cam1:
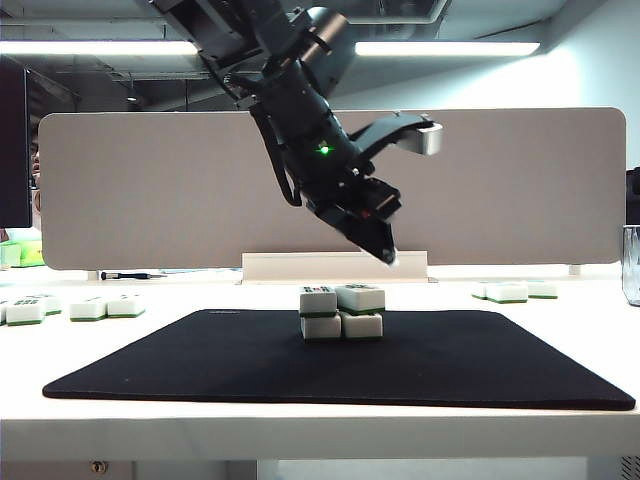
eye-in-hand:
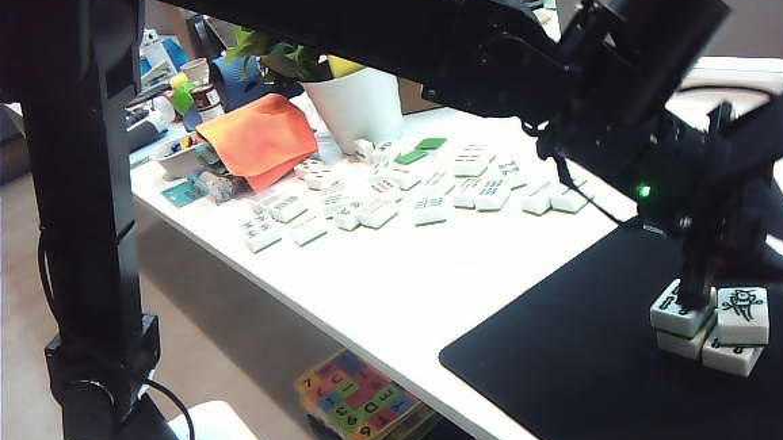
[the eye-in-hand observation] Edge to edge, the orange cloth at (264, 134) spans 159 mm.
